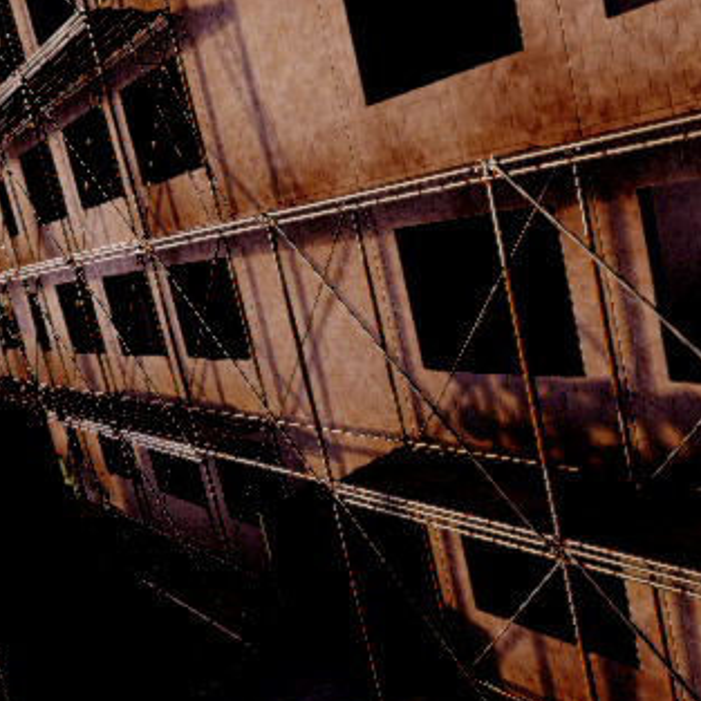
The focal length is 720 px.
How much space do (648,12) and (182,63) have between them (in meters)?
9.17

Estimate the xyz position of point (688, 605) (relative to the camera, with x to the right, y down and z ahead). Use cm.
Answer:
(408, 302, 853)

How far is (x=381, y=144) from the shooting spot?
33.3ft

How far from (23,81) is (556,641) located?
580 inches

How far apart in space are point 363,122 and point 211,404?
8.77 metres

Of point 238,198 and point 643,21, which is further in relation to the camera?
point 238,198

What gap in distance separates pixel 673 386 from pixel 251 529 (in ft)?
38.5

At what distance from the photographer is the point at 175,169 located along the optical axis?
17370 mm

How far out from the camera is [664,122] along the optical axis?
519cm

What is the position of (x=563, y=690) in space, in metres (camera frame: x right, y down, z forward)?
(3.17, 4.92, 10.73)

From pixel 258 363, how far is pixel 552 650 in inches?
297

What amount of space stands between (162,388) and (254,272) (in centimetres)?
633

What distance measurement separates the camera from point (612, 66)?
7105 millimetres

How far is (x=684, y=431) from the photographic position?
7.83 meters

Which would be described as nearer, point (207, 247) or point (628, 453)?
point (628, 453)

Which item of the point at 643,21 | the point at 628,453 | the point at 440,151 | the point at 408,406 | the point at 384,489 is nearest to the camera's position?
the point at 643,21

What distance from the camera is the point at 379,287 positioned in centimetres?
1116

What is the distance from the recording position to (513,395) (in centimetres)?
967

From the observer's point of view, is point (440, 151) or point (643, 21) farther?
point (440, 151)

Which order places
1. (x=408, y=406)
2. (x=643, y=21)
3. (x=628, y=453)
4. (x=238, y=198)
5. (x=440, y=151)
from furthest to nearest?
1. (x=238, y=198)
2. (x=408, y=406)
3. (x=440, y=151)
4. (x=628, y=453)
5. (x=643, y=21)

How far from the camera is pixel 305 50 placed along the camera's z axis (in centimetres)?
1080

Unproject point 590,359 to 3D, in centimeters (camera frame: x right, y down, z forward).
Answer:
(294, 8, 851)

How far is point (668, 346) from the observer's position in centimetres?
776
